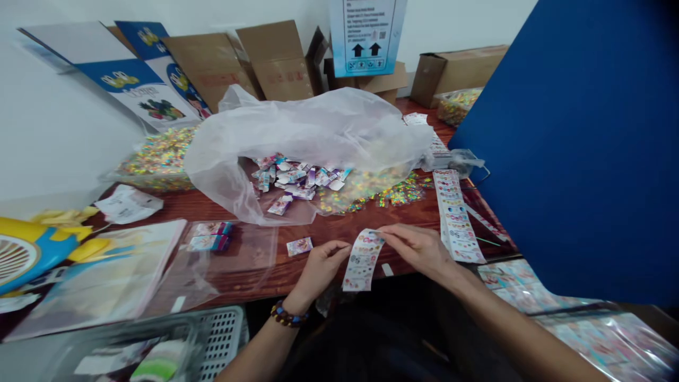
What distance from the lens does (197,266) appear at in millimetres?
334

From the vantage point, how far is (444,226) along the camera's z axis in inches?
16.67

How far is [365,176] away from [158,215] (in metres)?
0.68

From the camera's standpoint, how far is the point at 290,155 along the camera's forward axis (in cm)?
37.6

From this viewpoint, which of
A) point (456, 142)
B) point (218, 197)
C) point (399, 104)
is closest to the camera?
point (218, 197)

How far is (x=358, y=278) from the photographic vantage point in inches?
12.53

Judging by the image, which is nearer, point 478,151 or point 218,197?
point 218,197

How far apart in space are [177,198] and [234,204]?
1.160 feet

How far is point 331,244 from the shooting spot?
12.25 inches

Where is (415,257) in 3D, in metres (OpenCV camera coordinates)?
(0.101, 0.125, 0.232)

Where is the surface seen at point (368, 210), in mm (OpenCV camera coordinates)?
(70, 79, 475)

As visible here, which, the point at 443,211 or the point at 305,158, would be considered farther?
the point at 443,211

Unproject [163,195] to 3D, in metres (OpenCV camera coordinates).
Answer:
(-0.638, 0.028, 0.589)

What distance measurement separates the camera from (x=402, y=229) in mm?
250

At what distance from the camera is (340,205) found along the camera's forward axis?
0.48 meters

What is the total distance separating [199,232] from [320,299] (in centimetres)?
74.5

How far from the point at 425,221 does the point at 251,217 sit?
45.4 cm

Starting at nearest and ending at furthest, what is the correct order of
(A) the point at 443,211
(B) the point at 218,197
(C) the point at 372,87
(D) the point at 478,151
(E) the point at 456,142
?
(B) the point at 218,197, (A) the point at 443,211, (D) the point at 478,151, (E) the point at 456,142, (C) the point at 372,87

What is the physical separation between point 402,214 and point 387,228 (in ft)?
0.71

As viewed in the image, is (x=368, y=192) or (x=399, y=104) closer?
(x=368, y=192)

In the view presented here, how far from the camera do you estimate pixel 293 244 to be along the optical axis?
0.40 metres

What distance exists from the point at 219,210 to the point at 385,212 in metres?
0.49

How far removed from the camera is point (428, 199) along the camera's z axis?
49.3 cm
